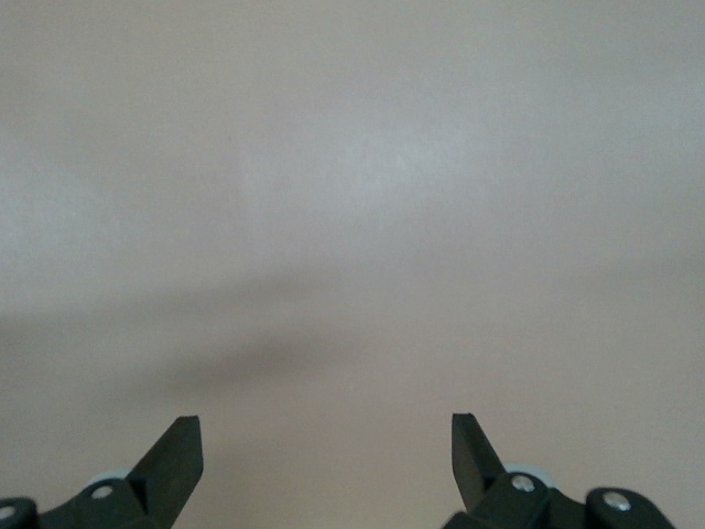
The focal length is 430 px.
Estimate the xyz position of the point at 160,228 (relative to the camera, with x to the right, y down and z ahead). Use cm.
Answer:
(-24.5, -4.7, 53.3)

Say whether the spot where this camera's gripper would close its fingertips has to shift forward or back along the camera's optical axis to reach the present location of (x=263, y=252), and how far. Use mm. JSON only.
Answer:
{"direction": "forward", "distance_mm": 382}

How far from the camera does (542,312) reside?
1.904 ft

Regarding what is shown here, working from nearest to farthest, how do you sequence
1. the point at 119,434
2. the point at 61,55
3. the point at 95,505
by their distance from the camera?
the point at 95,505
the point at 61,55
the point at 119,434

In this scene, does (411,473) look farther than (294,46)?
Yes

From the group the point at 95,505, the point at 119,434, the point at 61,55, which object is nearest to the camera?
the point at 95,505

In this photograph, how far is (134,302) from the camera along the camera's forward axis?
0.544 meters

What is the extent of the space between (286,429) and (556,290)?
0.414 meters

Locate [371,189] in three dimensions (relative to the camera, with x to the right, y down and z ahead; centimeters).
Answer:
(2.1, -9.8, 54.3)

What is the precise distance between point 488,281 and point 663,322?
0.264 m

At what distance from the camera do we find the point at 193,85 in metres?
0.513

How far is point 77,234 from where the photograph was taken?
527mm

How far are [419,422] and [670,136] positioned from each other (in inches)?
20.09

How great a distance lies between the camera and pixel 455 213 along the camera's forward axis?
1.819 ft

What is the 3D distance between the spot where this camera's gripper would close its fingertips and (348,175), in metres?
0.414

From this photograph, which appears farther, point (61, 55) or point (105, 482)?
point (61, 55)

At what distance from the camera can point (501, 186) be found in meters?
0.553

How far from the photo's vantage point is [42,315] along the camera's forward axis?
1.768ft

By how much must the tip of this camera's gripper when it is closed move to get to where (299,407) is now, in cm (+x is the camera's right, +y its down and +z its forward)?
(-6.6, 13.2, 41.6)

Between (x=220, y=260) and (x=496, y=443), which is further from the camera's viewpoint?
(x=496, y=443)

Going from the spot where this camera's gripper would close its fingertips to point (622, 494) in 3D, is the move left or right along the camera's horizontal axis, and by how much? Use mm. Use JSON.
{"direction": "right", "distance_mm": 71}

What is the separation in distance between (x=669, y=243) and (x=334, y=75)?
50.2cm

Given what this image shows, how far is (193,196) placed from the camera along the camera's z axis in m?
0.531

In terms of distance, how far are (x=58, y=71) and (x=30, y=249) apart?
0.219 m

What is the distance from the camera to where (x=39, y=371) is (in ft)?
1.803

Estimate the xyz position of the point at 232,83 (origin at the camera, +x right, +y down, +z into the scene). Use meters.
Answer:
(-0.149, -0.223, 0.516)

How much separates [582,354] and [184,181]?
0.580 meters
